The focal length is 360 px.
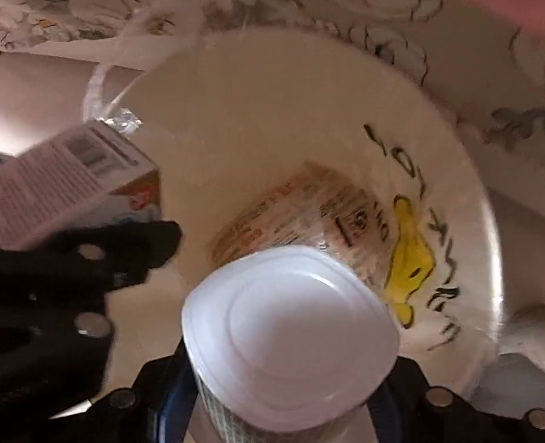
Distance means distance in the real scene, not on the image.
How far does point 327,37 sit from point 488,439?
17.7 cm

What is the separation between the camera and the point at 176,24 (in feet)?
0.530

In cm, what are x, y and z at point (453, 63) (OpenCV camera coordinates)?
(7.4, -6.6, 12.5)

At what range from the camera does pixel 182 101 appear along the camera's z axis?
0.211 metres

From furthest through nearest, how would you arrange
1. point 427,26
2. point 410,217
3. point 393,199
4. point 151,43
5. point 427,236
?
point 393,199
point 410,217
point 427,236
point 151,43
point 427,26

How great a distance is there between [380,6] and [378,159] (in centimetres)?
15.2

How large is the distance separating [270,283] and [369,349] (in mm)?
27

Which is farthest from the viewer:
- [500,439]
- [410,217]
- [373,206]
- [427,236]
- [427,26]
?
[373,206]

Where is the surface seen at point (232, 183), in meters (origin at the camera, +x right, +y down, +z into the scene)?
(-0.039, -0.037, 0.349)

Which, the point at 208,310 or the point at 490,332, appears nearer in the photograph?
the point at 208,310

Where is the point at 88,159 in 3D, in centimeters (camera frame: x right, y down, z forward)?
(-5.9, -2.1, 10.4)

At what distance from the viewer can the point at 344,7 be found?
0.437 feet

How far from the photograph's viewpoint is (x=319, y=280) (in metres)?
0.083

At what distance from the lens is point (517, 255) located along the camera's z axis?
0.373 metres

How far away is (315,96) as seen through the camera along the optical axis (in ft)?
0.728

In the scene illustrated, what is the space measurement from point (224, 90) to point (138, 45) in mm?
69

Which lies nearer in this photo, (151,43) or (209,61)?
(151,43)

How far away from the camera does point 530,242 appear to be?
14.48 inches

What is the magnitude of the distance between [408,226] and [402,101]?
13.1 cm

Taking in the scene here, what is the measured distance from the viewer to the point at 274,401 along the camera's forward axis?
62mm

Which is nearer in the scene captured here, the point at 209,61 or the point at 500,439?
the point at 500,439

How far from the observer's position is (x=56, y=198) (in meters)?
0.091

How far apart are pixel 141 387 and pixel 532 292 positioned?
1.520 feet
